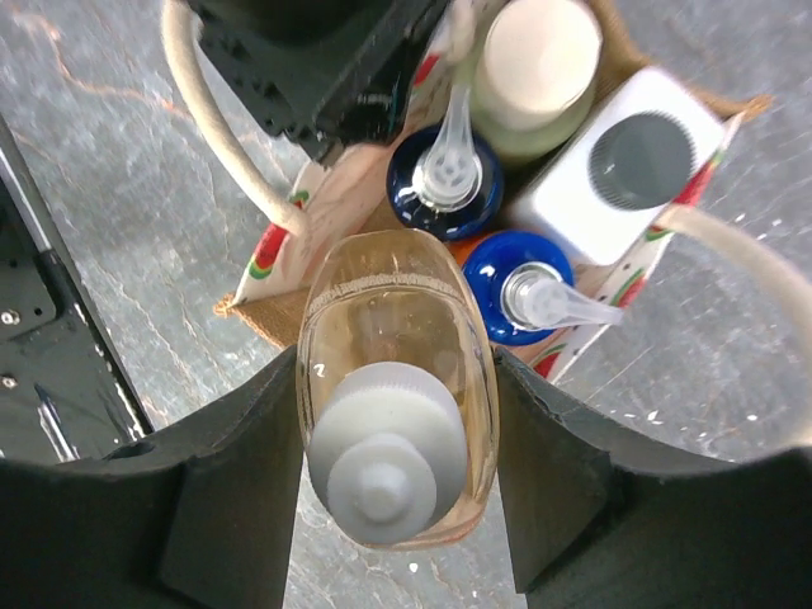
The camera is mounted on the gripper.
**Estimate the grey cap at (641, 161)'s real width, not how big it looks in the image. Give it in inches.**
It measures about 1.4 inches.

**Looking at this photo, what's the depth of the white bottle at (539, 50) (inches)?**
Close to 7.9 inches.

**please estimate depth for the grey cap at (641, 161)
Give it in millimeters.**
183 millimeters, roughly.

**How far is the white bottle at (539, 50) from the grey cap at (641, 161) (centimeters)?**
About 6.2 centimeters.

